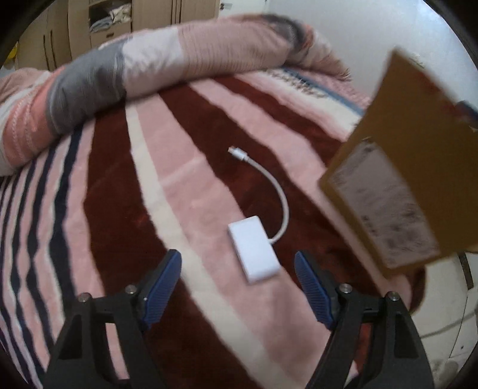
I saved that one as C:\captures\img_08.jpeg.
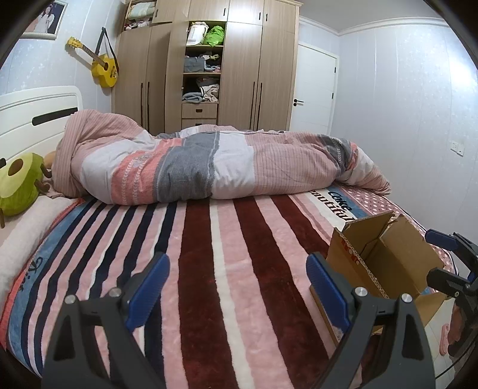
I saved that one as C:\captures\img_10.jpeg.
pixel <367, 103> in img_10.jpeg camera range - 172.8 centimetres
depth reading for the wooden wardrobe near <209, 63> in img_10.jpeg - 160.3 centimetres
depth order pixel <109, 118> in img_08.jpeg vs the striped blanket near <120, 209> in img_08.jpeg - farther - Pixel <109, 118> in img_08.jpeg
